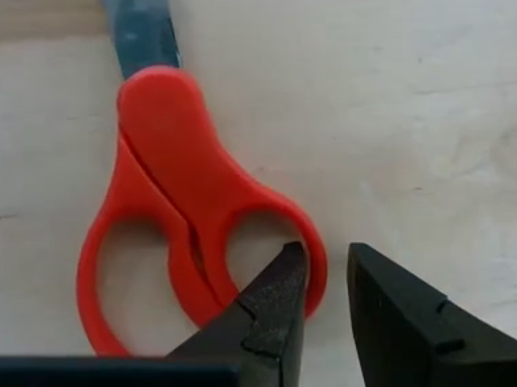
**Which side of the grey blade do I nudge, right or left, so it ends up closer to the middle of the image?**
left

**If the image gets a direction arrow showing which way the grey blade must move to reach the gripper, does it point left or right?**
right

